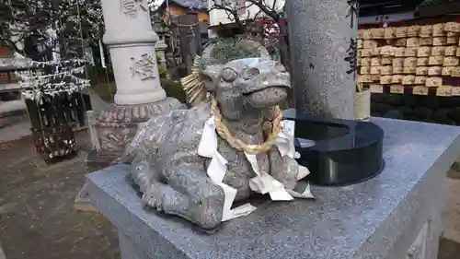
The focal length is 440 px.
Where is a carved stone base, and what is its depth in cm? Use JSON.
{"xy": [123, 124], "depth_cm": 289.6}
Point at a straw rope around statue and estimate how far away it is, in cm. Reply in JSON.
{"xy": [221, 126], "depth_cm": 120.4}
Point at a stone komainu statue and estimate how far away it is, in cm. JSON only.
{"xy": [237, 128], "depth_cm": 122.3}
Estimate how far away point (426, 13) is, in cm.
373.0
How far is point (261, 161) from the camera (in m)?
1.277
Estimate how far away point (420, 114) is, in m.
4.286
